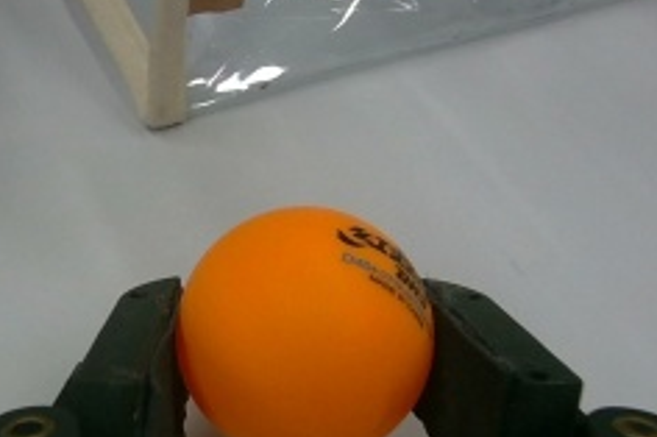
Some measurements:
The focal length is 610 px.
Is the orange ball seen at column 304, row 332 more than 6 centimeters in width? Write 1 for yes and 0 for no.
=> 0
